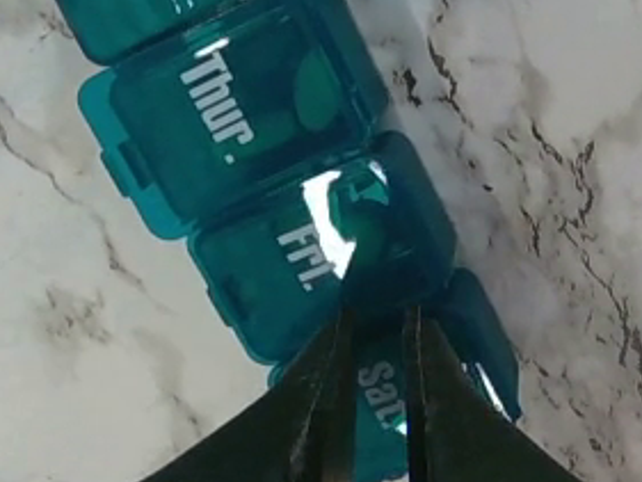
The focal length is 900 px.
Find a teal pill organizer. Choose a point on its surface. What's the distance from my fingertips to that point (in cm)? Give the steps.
Where the fingertips would meet: pixel (380, 338), depth ~ 14.9 cm
Teal pill organizer: pixel (236, 110), depth ~ 14.1 cm
Ahead = object depth - fingertip depth = 14.1 - 14.9 = -0.8 cm
Right of the fingertips ~ -2.2 cm
Down from the fingertips ~ -3.7 cm
Total distance = sqrt(ahead**2 + right**2 + down**2) = sqrt((-0.8)**2 + (-2.2)**2 + (-3.7)**2) = 4.4 cm
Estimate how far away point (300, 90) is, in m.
0.14
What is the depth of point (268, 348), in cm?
15.6
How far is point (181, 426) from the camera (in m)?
0.20
